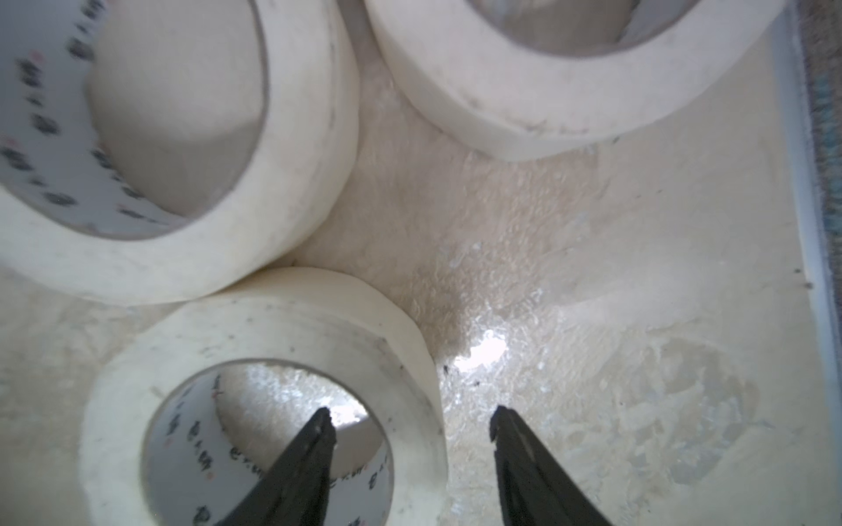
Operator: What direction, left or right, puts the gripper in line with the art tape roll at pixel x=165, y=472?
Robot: Left.
